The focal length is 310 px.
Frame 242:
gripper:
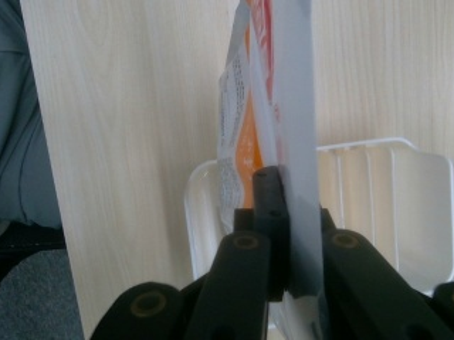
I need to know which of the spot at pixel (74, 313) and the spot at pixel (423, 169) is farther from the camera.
My answer is the spot at pixel (74, 313).
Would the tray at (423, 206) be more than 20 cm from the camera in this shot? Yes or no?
yes
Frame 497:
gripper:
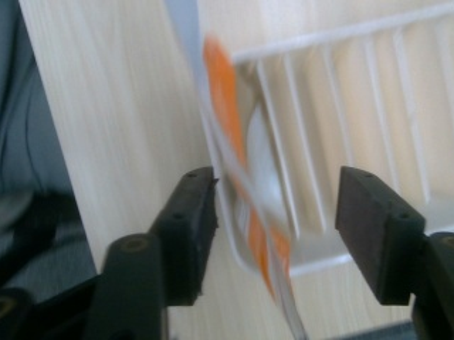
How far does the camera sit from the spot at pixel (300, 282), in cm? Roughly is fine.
Estimated at 29 cm.
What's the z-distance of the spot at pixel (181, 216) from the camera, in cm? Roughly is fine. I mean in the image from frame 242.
I'd say 33 cm.
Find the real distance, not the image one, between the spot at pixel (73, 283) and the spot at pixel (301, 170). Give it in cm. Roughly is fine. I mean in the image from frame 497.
roughly 92 cm
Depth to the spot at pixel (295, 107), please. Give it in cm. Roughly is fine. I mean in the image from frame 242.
It's roughly 7 cm from the lens.
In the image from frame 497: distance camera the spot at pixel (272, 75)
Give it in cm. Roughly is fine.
Approximately 26 cm.
